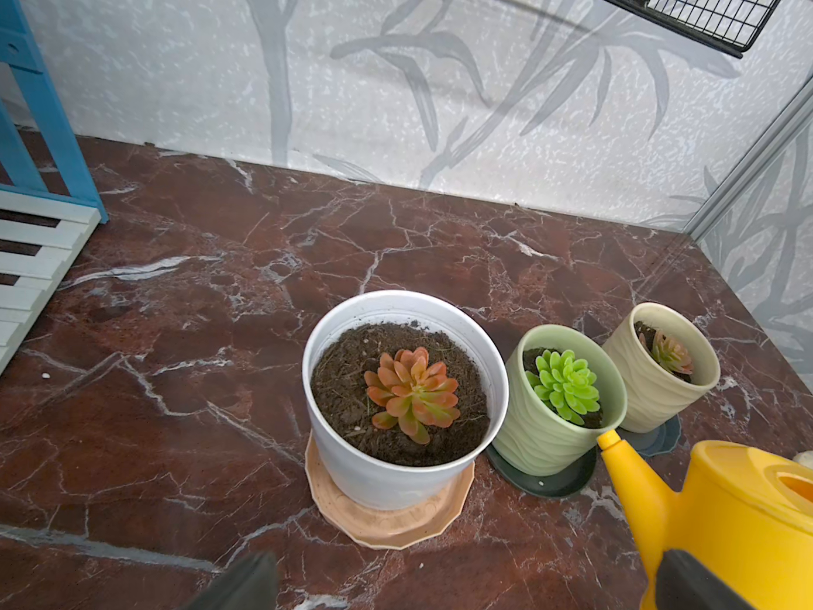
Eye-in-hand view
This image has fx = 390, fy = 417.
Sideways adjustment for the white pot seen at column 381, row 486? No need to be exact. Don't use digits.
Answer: Left: forty-seven millimetres
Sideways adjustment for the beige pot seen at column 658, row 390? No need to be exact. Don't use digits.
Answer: Right: one hundred eighty-eight millimetres
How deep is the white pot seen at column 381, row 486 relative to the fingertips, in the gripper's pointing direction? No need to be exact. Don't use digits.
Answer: One hundred seven millimetres
